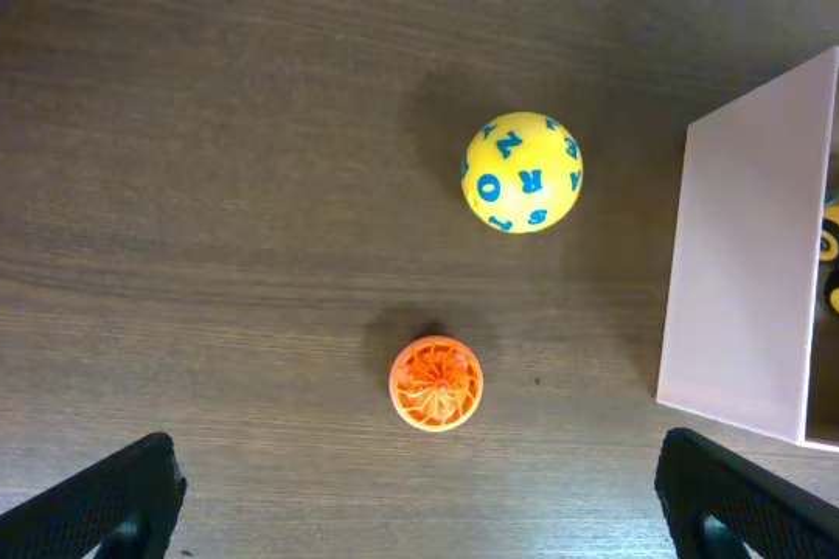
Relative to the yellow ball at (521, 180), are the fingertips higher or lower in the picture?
The fingertips are lower in the picture.
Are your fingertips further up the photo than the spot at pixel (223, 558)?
Yes.
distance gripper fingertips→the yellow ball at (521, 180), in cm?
18.5 cm in a straight line.
